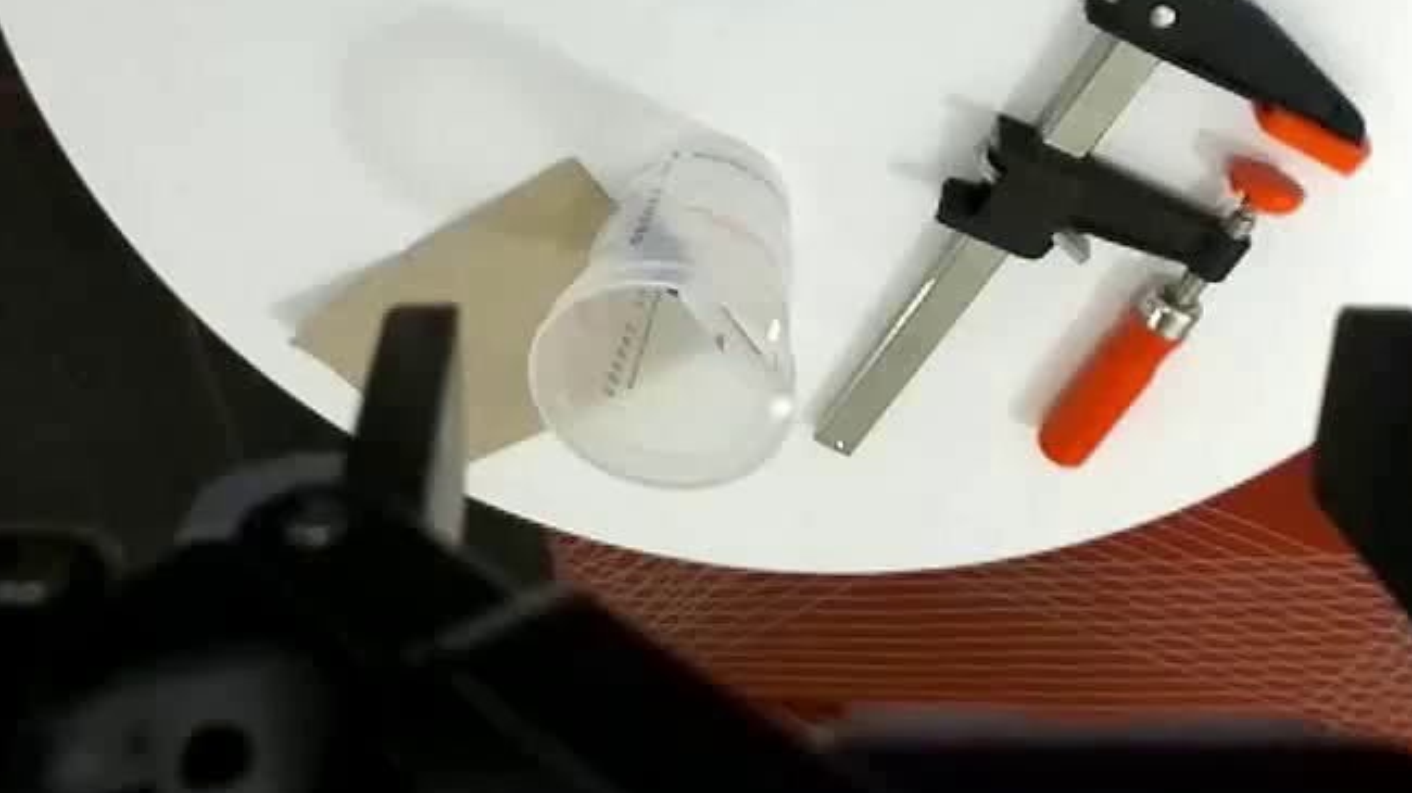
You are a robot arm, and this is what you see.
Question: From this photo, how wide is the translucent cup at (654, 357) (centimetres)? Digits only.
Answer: 8.5

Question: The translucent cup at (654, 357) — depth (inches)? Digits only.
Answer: 23.2

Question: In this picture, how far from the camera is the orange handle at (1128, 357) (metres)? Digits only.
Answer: 0.625

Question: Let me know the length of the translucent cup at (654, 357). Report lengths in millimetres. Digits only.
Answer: 122

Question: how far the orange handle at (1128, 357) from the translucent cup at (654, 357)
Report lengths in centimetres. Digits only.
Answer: 19.0

